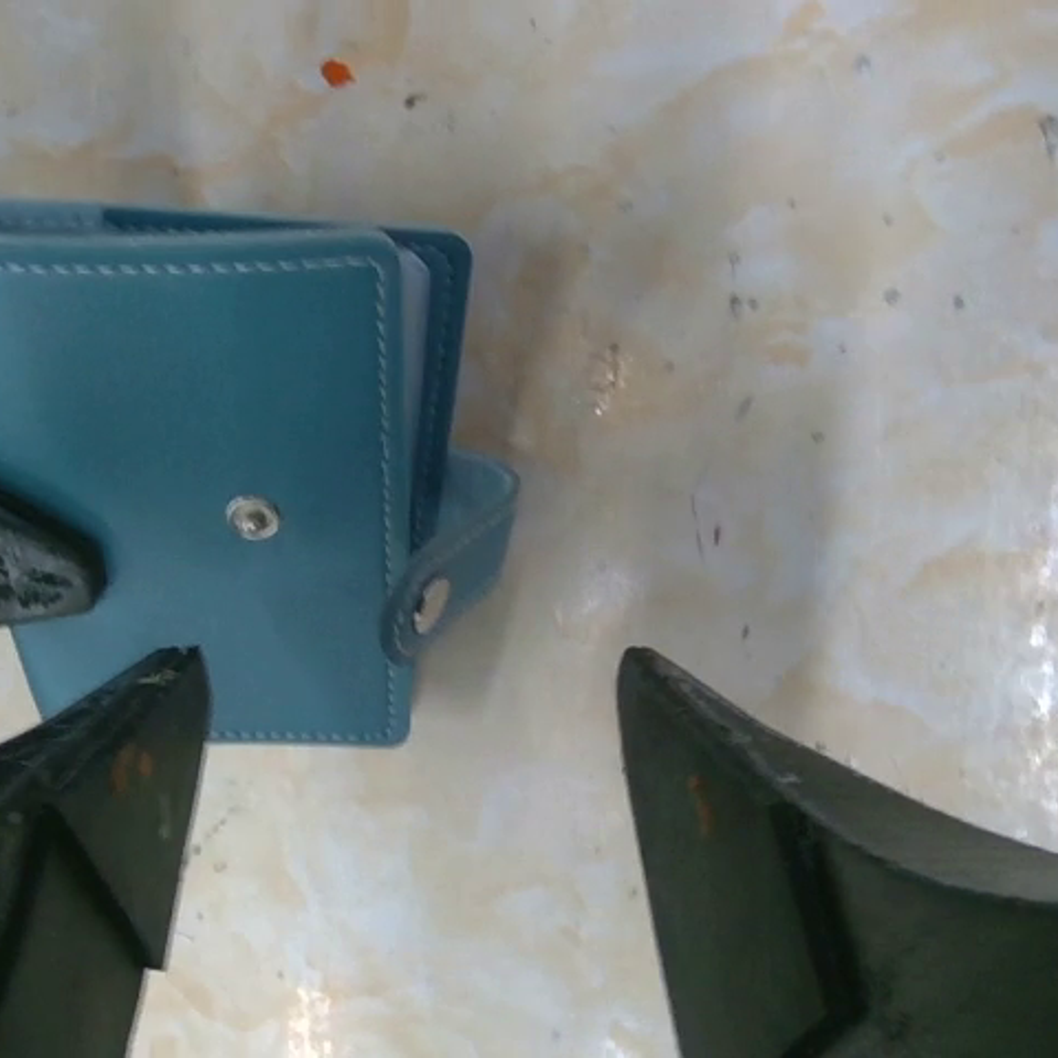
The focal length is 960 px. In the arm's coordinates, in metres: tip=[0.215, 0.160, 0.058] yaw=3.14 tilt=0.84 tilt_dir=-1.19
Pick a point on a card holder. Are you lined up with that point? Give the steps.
Card holder: pixel (181, 441)
Where the gripper would land if lowered vertically: (490, 619)
Gap right in the picture ≈ -0.033 m
Gap up in the picture ≈ 0.035 m
Picture right, in the arm's axes = (cos(yaw), sin(yaw)) = (cos(3.14), sin(3.14)) = (-1.000, 0.002)
Picture up, in the arm's axes = (-sin(yaw), cos(yaw)) = (-0.002, -1.000)
Move = gap right × picture right + gap up × picture up = -0.033 × (-1.000, 0.002) + 0.035 × (-0.002, -1.000) = (0.033, -0.035) m
New position = tip + move = (0.215, 0.160) + (0.033, -0.035) = (0.248, 0.125) m
Distance to move = √(0.033² + (-0.035)²) = 0.048 m
Lined up (within 0.02 m)? 0.048 ≥ 0.02, so no
